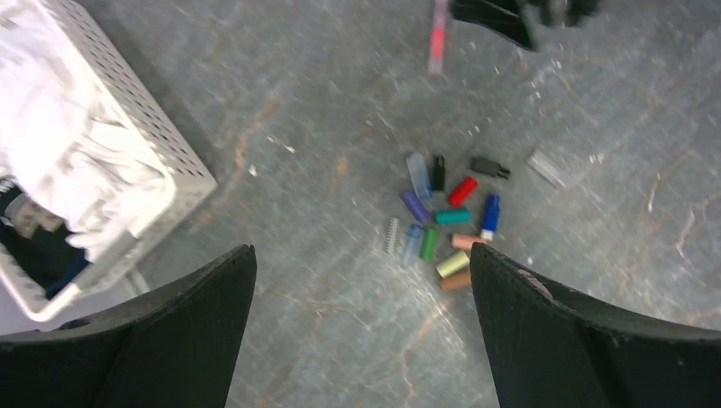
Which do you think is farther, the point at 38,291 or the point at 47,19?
the point at 38,291

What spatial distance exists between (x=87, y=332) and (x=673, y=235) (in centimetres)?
40.5

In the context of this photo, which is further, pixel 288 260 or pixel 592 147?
pixel 288 260

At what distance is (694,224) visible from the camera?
313mm

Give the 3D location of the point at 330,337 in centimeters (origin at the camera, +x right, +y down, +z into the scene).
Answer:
(-3.7, 13.6, 37.9)

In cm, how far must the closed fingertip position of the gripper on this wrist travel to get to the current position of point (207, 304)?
6.4

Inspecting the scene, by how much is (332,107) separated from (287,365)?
0.273 meters

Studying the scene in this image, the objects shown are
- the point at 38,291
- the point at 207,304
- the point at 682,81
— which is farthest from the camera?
the point at 38,291

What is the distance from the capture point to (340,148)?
0.368 m

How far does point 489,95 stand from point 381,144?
11.0 centimetres

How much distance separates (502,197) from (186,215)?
1.078ft

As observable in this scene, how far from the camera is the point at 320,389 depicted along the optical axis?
1.257 ft

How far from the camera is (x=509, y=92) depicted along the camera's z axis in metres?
0.337

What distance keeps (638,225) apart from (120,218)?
45.9cm

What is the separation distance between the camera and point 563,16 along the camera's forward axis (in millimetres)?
202

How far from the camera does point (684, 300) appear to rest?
317mm

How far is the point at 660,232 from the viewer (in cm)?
31.8

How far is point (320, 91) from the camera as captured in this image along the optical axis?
37.0 centimetres

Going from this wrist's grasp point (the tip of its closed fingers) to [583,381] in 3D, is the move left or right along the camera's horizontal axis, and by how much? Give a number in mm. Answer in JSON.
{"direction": "right", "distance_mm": 45}

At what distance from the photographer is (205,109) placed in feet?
1.293

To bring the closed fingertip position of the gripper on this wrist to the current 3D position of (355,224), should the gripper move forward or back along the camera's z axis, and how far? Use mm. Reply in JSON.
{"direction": "forward", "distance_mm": 219}

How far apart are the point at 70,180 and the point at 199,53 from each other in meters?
0.178

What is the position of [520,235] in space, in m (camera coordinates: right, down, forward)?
(0.143, 0.028, 0.340)

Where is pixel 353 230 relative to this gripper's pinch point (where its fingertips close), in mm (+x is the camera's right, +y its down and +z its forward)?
(-11, 7, 220)

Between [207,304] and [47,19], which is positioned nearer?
[207,304]

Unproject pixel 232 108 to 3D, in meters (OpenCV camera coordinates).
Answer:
(-0.142, -0.103, 0.388)

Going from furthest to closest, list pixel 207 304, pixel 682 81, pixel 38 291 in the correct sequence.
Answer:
pixel 38 291, pixel 682 81, pixel 207 304
